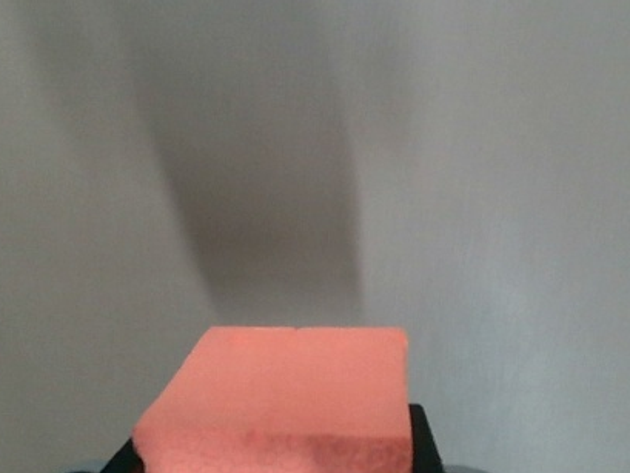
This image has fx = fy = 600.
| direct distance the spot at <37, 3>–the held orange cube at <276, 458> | 20.0 cm. |
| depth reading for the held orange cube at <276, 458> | 12.1 cm. |
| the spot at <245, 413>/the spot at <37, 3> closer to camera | The spot at <245, 413>. |
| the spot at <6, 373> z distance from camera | 27.6 cm. |
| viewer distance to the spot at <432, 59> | 22.3 cm. |
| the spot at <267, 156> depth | 23.8 cm. |
